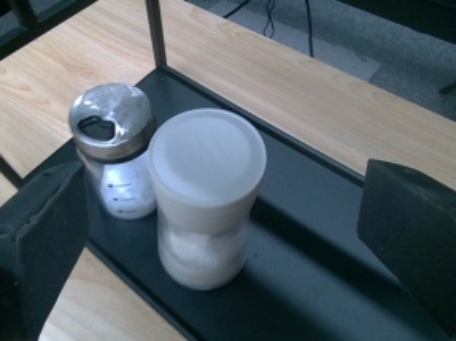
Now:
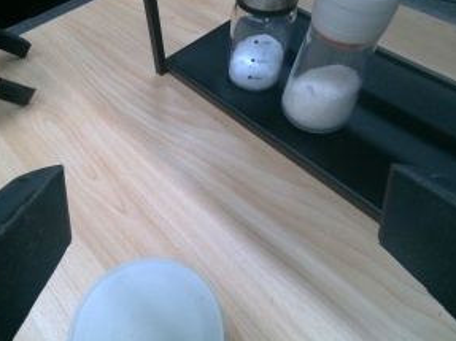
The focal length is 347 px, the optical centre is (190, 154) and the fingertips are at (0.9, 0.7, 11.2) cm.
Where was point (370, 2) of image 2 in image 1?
[217, 208]
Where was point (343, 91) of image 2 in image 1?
[221, 259]
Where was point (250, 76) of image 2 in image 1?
[120, 211]
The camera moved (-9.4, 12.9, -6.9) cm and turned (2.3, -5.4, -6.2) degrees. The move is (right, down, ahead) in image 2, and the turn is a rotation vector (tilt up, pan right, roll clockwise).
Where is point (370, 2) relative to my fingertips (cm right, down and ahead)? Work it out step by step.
In image 1: (217, 208)
Lens distortion: small
With the camera's turn undone = (217, 208) rotated by (-2.3, 5.4, 6.2) degrees = (244, 227)
Disparity in y = 227 − 2 = 225 px
Pixels from centre = 227 − 154 = 73 px
Depth = (focal length × move down − pixels from centre × move ahead) / disparity = (347 × 12.9 − 73 × (-6.9)) / 225 = (4476.3 − (-503.7)) / 225 = 4980 / 225 = 22.1 cm
Right of the camera ≈ 11.6 cm
Down from the camera ≈ -9.8 cm
From the fingertips = (right, down, depth) − fingertips = (11.6, -9.8, 22.1) − (0.9, 0.7, 11.2) = (10.7, -10.5, 10.9) cm
Would closing now pinch that exact spot? no
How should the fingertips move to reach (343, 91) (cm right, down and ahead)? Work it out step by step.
In image 1: (221, 259)
Lens distortion: small
With the camera's turn undone = (221, 259) rotated by (-2.3, 5.4, 6.2) degrees = (242, 280)
Disparity in y = 280 − 91 = 189 px
Pixels from centre = 280 − 154 = 126 px
Depth = (focal length × move down − pixels from centre × move ahead) / disparity = (347 × 12.9 − 126 × (-6.9)) / 189 = (4476.3 − (-869.4)) / 189 = 5345.7 / 189 = 28.3 cm
Right of the camera = (x − centre x) × depth / focal length = (343 − 190) × 28.3 / 347 = 12.5 cm
Down from the camera = (y − centre y) × depth / focal length = (91 − 154) × 28.3 / 347 = -5.1 cm
From the fingertips = (right, down, depth) − fingertips = (12.5, -5.1, 28.3) − (0.9, 0.7, 11.2) = (11.6, -5.8, 17.1) cm
Would closing now pinch that exact spot? no
